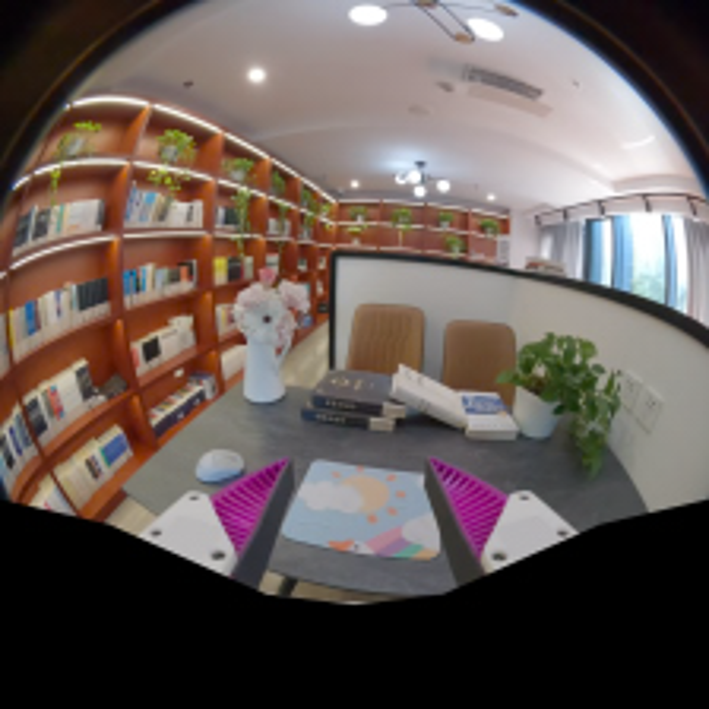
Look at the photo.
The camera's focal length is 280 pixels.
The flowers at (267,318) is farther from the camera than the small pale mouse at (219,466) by 8.3 inches.
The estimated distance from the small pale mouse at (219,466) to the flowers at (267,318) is 14.7 inches.
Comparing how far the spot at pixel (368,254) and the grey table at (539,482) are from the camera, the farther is the spot at pixel (368,254).
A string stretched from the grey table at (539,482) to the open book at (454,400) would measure 13.3 inches.
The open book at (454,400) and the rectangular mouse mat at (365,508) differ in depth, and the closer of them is the rectangular mouse mat.
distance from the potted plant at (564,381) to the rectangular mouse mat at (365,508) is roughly 19.2 inches
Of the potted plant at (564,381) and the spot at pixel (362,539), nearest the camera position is the spot at pixel (362,539).
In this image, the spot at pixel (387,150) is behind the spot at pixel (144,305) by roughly 38.0 inches.
